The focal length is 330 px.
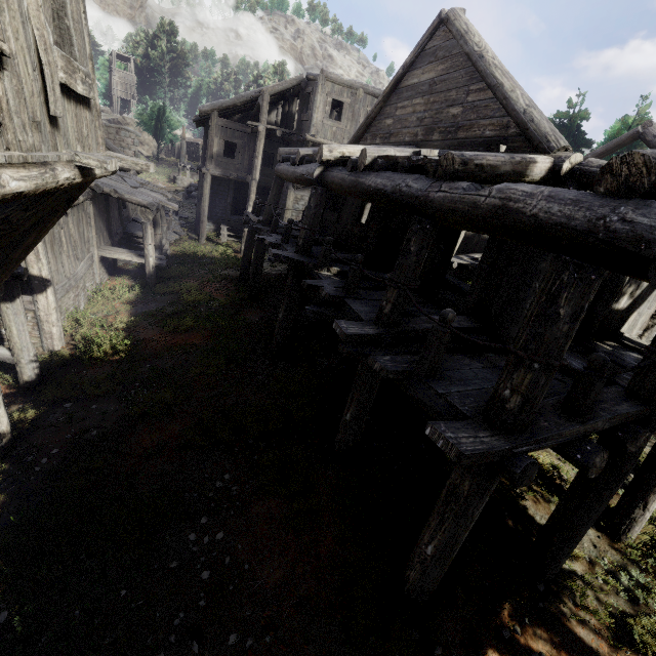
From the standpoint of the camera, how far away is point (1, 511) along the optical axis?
5.45 meters

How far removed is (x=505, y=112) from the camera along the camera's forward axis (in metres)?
6.26

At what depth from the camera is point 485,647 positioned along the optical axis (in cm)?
419

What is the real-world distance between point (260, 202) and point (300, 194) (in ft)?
25.9

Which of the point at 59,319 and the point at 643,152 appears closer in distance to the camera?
the point at 643,152

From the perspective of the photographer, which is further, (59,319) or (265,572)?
(59,319)

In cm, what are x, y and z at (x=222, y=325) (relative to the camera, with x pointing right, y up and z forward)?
(-351, 9, 1097)

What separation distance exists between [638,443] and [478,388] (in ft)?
6.19

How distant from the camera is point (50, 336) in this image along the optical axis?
1003 cm

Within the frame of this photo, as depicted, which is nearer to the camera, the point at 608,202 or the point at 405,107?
the point at 608,202

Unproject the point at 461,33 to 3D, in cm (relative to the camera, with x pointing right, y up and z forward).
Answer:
(297, 653, 727)

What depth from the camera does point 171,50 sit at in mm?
56781

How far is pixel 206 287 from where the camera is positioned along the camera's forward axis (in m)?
15.3

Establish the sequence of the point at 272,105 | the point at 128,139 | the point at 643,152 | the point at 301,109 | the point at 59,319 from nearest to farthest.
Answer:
1. the point at 643,152
2. the point at 59,319
3. the point at 301,109
4. the point at 272,105
5. the point at 128,139

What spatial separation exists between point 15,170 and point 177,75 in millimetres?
74780

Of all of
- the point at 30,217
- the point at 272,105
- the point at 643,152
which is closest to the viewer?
the point at 643,152

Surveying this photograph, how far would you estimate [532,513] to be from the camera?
613cm

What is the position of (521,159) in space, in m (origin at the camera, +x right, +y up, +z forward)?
(2.97, 2.59, 5.04)

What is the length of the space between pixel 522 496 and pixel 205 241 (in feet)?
73.0

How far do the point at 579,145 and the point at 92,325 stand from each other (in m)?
36.4

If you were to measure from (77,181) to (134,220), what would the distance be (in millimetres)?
19176

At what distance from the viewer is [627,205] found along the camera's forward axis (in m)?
2.71

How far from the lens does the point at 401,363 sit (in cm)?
462
